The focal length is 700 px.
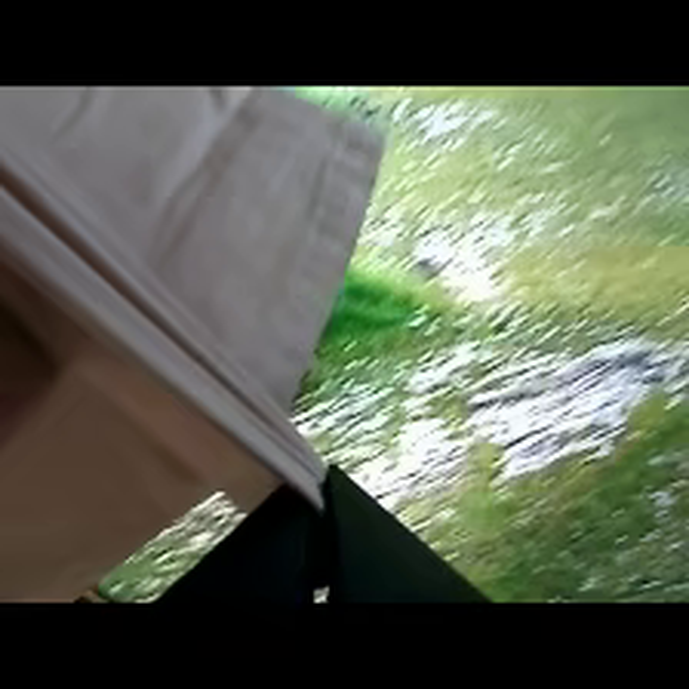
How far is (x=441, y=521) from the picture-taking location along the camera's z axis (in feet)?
1.239

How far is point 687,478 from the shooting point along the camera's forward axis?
1.235 feet

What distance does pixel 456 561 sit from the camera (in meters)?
0.383

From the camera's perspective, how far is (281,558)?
0.392ft

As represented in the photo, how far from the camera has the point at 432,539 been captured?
1.246ft

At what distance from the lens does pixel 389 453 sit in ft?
1.205
